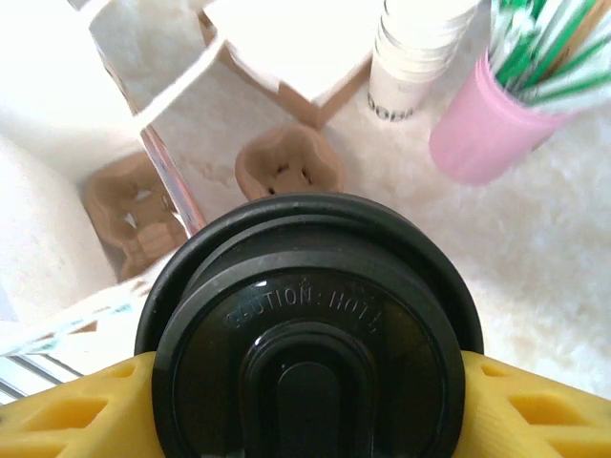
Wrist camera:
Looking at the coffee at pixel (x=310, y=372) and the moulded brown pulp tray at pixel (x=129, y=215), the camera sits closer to the coffee.
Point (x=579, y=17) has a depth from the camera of 296 millimeters.
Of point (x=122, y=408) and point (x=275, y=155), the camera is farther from point (x=275, y=155).
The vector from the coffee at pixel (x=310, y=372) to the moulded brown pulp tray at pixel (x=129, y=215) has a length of 428 millimeters.
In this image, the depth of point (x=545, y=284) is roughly 450 millimeters.
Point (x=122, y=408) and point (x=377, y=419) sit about 51 millimeters from each other.
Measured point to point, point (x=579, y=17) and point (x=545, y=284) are 290 millimeters apart.
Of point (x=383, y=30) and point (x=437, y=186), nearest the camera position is point (x=383, y=30).
